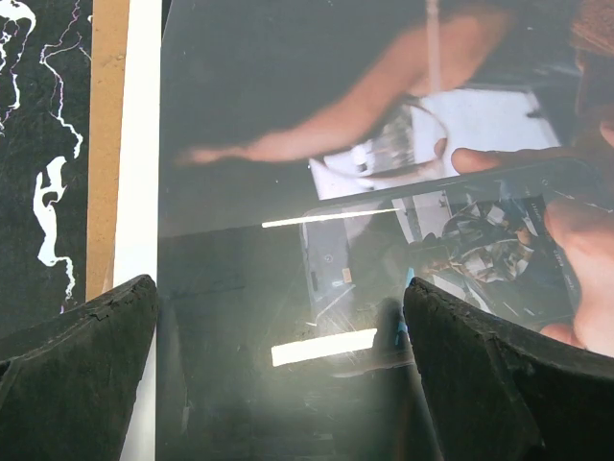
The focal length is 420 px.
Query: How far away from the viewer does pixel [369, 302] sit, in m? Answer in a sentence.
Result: Pixel [369, 302] appears at a camera distance of 0.161m.
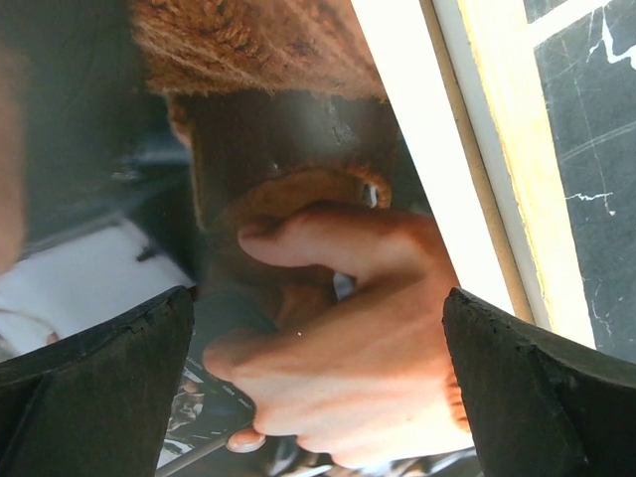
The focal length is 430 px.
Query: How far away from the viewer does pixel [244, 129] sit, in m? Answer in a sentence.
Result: Pixel [244, 129] appears at a camera distance of 0.119m.
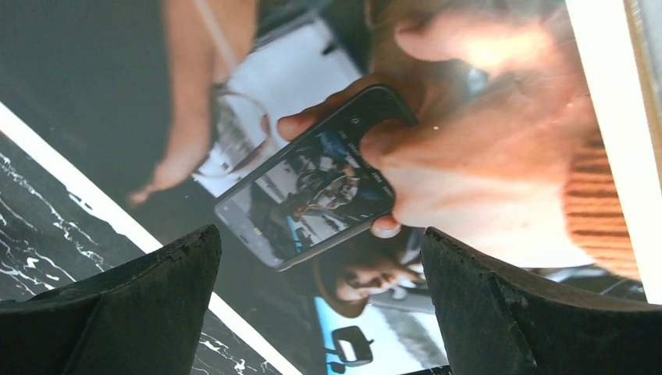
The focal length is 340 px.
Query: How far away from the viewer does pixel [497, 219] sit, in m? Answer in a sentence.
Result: Pixel [497, 219] appears at a camera distance of 0.192m.
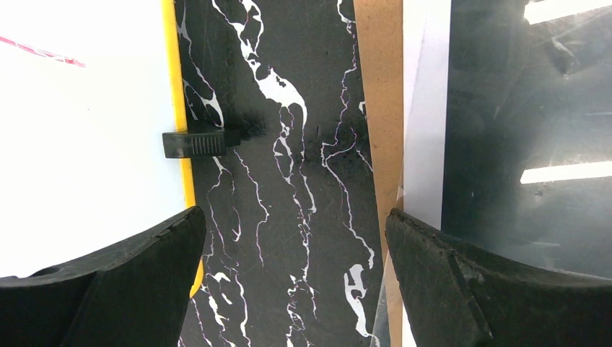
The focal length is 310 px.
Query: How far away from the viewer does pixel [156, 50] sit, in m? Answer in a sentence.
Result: Pixel [156, 50] appears at a camera distance of 0.149m.
